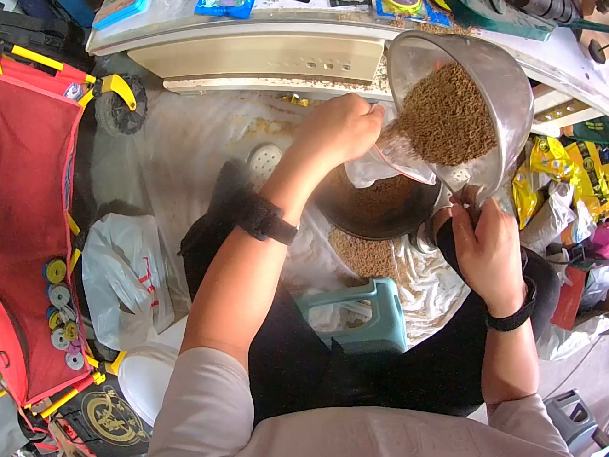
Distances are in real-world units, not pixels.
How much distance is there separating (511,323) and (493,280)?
62mm

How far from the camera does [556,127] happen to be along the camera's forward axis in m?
0.57

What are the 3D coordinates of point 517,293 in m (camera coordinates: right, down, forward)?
(0.219, 0.073, 0.226)

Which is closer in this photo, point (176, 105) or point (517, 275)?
point (517, 275)

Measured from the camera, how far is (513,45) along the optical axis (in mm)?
295

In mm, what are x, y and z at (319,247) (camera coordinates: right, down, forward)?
(42, 55, 806)

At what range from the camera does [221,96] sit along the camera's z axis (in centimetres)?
77.4

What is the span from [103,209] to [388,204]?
101.2 cm

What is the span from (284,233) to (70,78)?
2.458 ft

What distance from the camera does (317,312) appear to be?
84.6 centimetres

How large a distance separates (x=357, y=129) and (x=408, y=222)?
558mm

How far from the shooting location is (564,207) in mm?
597

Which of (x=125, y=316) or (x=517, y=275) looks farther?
(x=125, y=316)

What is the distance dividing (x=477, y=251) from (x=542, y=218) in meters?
0.70

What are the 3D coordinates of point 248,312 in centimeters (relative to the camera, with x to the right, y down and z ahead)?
(-5.6, 8.6, 27.4)

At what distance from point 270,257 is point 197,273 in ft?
0.33

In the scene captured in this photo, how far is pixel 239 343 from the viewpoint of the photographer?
0.27 m

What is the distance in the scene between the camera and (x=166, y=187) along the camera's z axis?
83.3cm

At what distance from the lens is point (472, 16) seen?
0.28 m

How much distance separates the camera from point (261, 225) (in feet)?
0.84
